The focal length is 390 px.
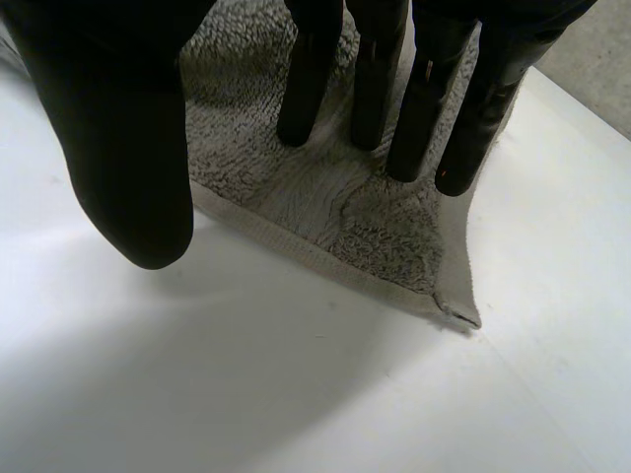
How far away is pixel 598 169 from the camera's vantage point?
0.451 meters

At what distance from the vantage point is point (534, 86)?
0.529 m

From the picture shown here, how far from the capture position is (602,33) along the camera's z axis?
0.529m

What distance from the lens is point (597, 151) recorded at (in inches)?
18.71

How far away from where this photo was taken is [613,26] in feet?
1.703

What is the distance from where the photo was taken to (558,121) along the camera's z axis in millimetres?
484

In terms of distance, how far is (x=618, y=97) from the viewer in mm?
529

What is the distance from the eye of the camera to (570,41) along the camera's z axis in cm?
55.7
